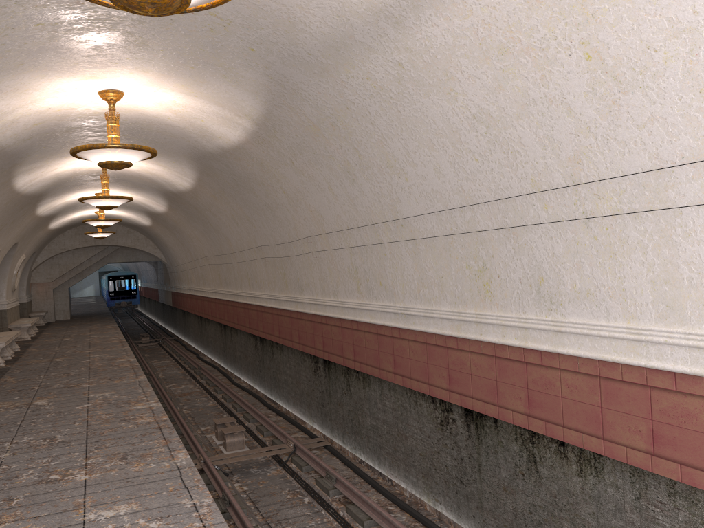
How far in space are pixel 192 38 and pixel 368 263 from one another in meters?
3.26

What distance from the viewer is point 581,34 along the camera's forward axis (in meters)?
3.43

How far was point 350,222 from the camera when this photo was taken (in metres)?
7.60

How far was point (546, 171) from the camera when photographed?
429 cm

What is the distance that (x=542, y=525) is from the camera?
506cm

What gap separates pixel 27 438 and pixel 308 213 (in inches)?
175

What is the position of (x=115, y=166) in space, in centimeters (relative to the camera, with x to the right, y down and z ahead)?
(-286, -119, 739)

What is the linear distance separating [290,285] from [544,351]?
21.3ft

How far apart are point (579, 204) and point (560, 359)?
3.98 ft

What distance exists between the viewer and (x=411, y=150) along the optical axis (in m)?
5.58

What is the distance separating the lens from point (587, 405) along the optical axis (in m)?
4.38

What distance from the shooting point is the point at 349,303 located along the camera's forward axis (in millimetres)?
8264

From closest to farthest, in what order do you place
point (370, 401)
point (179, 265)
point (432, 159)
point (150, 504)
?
point (150, 504) < point (432, 159) < point (370, 401) < point (179, 265)

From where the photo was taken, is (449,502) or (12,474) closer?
(12,474)

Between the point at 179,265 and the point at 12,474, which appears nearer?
the point at 12,474

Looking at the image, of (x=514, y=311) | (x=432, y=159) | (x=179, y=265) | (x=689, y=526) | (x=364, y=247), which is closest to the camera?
(x=689, y=526)

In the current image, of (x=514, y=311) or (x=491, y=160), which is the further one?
(x=514, y=311)

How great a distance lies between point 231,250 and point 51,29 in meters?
9.04

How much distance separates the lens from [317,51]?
17.3 ft

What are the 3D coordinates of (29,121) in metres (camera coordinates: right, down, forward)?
(-4.15, -1.84, 7.85)

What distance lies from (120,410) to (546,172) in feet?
20.6

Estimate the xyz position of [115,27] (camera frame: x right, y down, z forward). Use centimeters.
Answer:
(-214, -215, 554)

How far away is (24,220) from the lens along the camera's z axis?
15151 millimetres
